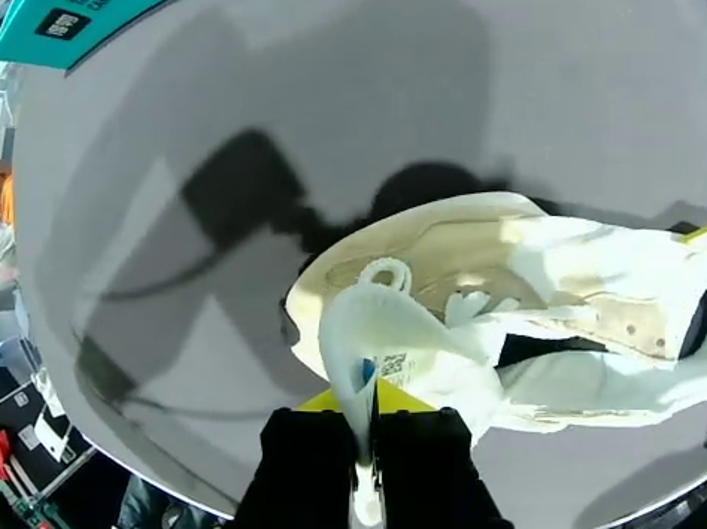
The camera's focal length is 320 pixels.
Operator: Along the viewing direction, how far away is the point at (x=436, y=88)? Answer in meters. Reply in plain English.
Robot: The camera is 0.160 metres from the point at (x=436, y=88).
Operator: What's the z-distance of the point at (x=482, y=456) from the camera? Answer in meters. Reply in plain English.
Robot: 0.208 metres, roughly.
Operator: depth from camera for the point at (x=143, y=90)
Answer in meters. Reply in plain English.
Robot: Looks like 0.201 metres.
